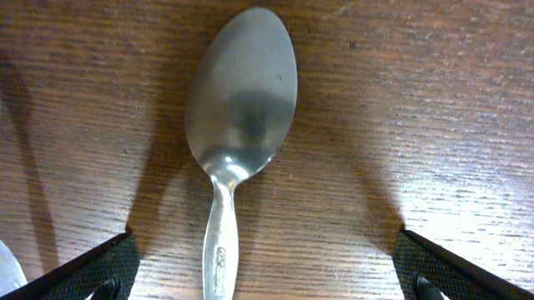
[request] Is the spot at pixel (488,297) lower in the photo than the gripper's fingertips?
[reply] Yes.
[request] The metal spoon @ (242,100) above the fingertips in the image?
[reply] Yes.
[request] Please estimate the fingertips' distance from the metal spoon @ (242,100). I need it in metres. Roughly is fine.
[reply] Roughly 0.05 metres.
